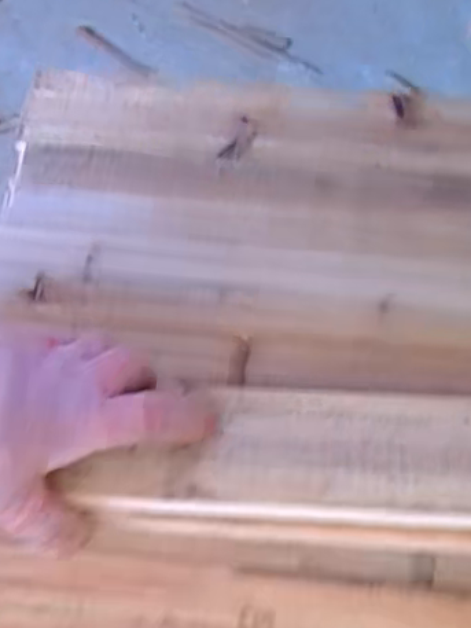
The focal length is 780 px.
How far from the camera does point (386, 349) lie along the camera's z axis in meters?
0.514

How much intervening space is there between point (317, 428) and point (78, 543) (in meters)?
0.141

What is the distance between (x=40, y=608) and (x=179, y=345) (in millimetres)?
178

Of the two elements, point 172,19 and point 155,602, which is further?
point 172,19

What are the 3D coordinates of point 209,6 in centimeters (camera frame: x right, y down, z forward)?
(-5.9, -70.5, 178.5)

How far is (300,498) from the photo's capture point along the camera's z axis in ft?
1.351

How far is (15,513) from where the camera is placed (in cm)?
40.1

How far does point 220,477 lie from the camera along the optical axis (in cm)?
42.0

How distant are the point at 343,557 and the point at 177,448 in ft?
0.399

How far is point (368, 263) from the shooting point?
538mm

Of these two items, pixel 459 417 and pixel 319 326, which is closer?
pixel 459 417

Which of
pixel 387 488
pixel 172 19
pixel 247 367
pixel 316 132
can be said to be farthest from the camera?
pixel 172 19

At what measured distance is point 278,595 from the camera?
45.9 centimetres

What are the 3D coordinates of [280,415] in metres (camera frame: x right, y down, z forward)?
(0.026, 0.057, 0.442)

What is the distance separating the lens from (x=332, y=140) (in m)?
0.575

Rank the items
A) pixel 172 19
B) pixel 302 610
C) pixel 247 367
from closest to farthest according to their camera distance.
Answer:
pixel 302 610 → pixel 247 367 → pixel 172 19

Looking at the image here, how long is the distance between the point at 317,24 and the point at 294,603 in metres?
1.598

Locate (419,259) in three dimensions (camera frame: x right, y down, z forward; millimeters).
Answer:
(128, -38, 538)

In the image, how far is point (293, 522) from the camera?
16.45 inches

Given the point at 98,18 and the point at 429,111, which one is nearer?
the point at 429,111

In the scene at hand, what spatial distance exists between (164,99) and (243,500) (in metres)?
0.338

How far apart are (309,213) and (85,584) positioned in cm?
28.2

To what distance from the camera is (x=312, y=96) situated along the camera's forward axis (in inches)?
23.64
